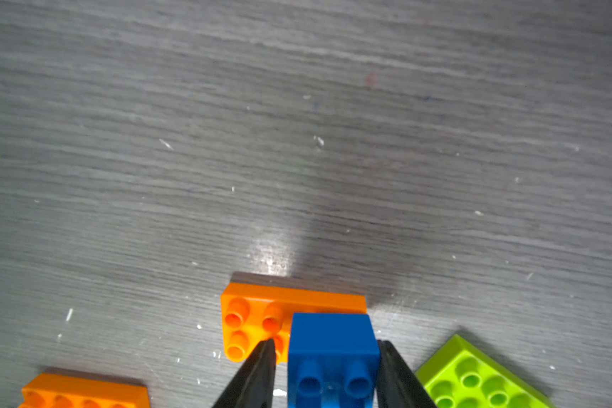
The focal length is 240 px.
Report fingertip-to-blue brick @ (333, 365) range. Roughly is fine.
1 cm

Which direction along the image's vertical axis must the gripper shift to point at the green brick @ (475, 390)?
down

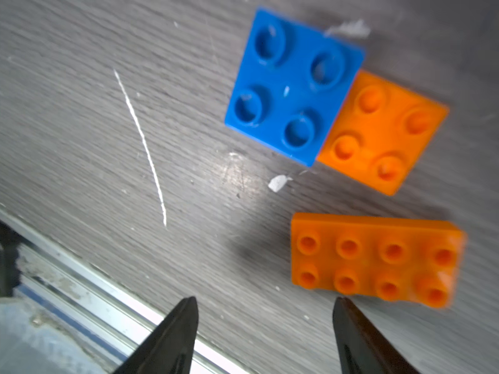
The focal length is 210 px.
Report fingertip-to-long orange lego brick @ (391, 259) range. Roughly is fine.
5 cm

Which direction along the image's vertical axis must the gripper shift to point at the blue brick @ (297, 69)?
up

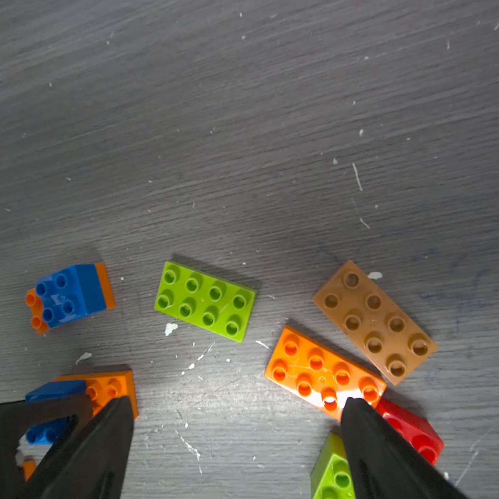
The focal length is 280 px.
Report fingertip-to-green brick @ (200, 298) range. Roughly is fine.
9 cm

